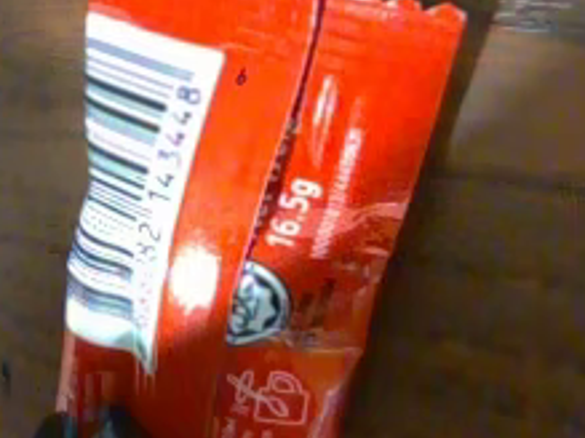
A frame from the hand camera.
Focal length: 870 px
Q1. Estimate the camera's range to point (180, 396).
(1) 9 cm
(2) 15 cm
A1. 1

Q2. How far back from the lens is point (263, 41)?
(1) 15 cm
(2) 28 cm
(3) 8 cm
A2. 3

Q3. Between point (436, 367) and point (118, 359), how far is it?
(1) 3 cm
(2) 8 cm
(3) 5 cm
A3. 1

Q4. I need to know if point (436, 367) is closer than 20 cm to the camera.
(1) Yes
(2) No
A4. 1

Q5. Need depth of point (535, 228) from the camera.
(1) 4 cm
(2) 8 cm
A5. 2

